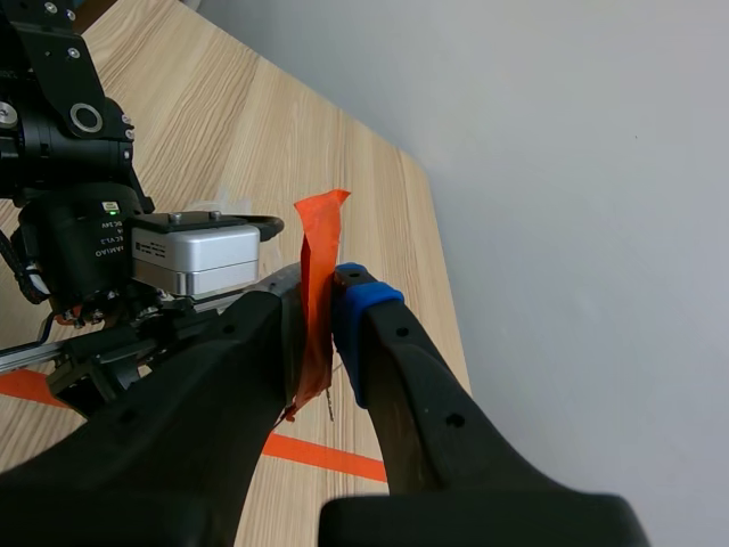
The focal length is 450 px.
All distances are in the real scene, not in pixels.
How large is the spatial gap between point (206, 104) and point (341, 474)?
0.500 metres

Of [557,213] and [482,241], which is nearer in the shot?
[557,213]

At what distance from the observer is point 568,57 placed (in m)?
0.758

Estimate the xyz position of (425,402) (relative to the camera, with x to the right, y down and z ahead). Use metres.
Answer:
(0.009, 0.021, 0.071)

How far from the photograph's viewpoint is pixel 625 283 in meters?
0.867

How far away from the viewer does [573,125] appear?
799 millimetres

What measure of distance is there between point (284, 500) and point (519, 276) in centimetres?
73.0

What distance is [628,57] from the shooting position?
2.373 ft

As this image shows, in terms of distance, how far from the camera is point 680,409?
91.6 centimetres

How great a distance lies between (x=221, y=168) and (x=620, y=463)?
1.070 meters

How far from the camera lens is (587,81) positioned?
0.761 meters

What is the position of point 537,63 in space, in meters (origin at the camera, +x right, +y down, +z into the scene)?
(0.293, -0.367, 0.781)

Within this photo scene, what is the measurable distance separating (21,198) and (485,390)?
105.3cm

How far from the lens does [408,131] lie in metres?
0.930

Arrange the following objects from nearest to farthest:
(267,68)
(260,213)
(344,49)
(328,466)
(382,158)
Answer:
1. (328,466)
2. (260,213)
3. (267,68)
4. (382,158)
5. (344,49)

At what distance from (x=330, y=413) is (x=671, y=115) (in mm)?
728

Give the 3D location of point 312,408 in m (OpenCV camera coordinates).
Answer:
(-0.057, 0.135, 0.435)

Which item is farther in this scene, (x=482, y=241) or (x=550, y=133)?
(x=482, y=241)

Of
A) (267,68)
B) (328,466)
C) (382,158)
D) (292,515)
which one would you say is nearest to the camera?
(292,515)

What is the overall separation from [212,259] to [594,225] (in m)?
0.835

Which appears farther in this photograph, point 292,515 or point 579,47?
point 579,47

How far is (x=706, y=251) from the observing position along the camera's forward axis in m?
0.785

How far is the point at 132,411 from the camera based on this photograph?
64 mm
